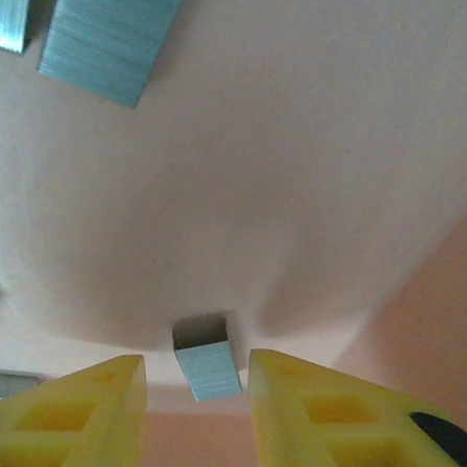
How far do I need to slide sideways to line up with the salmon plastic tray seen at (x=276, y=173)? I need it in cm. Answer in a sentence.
Relative to the jaws, the side-to-side position of the salmon plastic tray seen at (x=276, y=173) is 1.3 cm to the right.
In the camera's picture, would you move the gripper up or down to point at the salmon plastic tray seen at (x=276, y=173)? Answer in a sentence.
Going by the hand-eye camera, the hand must shift toward the salmon plastic tray seen at (x=276, y=173) up.
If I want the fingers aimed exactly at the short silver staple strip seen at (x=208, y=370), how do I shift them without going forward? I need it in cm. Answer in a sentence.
To center the short silver staple strip seen at (x=208, y=370) on the tool axis, the gripper moves 0.3 cm to the right and 0.4 cm down.
